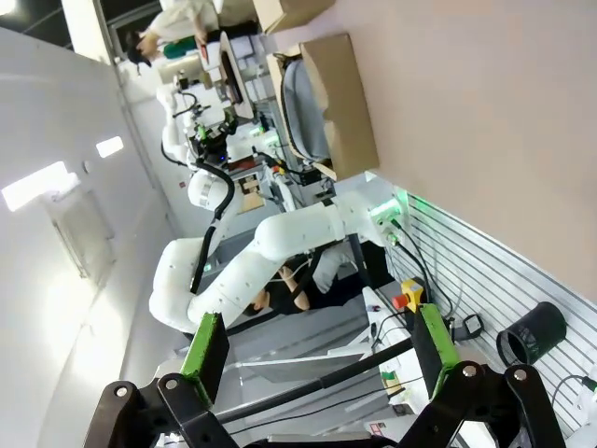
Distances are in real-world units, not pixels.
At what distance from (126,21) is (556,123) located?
691.0cm

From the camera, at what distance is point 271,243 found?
825mm

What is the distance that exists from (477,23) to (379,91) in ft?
0.79

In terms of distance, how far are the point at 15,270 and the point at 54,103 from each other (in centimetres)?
223.3

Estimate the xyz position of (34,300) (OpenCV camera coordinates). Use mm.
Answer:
(-1787, 460, 1776)

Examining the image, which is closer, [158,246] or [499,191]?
[499,191]

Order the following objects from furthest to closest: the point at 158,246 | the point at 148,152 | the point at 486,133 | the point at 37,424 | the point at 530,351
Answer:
the point at 148,152 > the point at 158,246 > the point at 37,424 > the point at 530,351 > the point at 486,133

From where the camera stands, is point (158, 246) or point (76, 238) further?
point (158, 246)

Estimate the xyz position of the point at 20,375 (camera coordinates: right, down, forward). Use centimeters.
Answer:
(-161.3, 83.3, 135.9)

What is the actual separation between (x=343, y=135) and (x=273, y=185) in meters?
2.54

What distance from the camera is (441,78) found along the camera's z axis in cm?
32.8

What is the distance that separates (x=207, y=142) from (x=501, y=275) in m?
0.85

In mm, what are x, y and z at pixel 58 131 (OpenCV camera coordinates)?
(-2549, -1071, 2854)

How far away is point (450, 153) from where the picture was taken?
375 millimetres

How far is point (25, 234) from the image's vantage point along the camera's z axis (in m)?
1.90

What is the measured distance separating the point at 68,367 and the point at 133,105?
5087mm

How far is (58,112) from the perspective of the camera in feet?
9.62

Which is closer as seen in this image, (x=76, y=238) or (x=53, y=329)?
(x=53, y=329)

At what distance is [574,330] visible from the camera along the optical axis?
388 millimetres

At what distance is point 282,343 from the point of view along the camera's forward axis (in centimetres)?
391.7

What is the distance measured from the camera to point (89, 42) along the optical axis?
458.0 centimetres

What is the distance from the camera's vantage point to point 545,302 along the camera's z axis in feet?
1.46

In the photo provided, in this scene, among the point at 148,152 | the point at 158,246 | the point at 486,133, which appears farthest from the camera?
the point at 148,152
